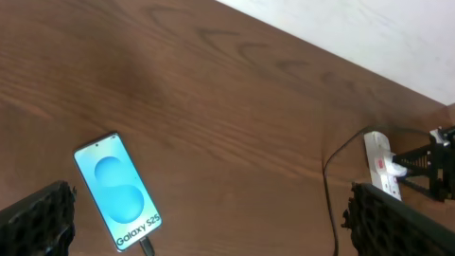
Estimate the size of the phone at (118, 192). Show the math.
Actual size ≈ 14.7 cm
Edge pixels: (94, 141), (141, 238)
Size in pixels = √((141 - 94)² + (238 - 141)²) = 108 px
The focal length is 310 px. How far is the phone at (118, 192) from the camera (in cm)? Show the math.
Depth = focal length · actual size / size in pixels = 310 · 14.7 / 108 = 42.2 cm
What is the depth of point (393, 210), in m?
0.07
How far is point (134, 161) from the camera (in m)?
0.45
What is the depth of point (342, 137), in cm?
69.3
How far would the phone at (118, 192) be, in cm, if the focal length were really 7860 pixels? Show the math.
Depth = focal length · actual size / size in pixels = 7860 · 14.7 / 108 = 1069.8 cm
